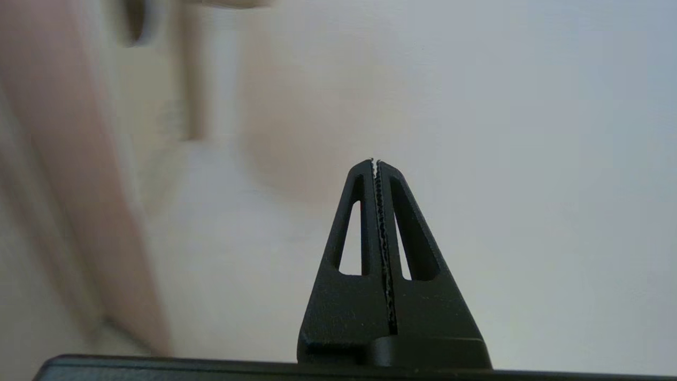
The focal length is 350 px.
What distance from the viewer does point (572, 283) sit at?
25.1 cm

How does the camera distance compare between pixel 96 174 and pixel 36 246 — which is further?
pixel 36 246

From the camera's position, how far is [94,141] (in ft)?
1.565

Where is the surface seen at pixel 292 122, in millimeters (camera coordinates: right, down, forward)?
(-36, -52, 264)

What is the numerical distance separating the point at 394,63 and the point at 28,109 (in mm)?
585

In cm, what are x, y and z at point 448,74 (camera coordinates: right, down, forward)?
(7.1, -7.5, 22.2)

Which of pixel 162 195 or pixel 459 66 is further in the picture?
pixel 162 195

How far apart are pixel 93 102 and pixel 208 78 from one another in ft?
0.827

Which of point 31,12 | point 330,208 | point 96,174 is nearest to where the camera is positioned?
point 330,208

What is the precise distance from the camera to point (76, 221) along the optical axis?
0.669 meters

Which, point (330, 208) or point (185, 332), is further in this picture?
point (185, 332)

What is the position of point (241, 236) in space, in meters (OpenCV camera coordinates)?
(-0.106, 0.050, 0.376)

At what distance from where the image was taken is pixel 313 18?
216 mm

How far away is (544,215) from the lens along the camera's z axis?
22.7cm

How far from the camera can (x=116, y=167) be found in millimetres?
490

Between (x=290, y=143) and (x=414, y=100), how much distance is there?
10.6 centimetres

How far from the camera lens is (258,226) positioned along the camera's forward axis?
35.4cm

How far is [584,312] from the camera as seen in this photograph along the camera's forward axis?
0.265 m

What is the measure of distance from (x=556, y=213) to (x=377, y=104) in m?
0.139

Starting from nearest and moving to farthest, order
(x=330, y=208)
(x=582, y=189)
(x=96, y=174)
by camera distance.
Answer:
1. (x=582, y=189)
2. (x=330, y=208)
3. (x=96, y=174)

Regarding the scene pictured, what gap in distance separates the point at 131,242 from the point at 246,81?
0.479 metres

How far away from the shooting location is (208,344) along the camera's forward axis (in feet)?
1.961

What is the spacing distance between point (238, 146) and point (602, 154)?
0.276 metres
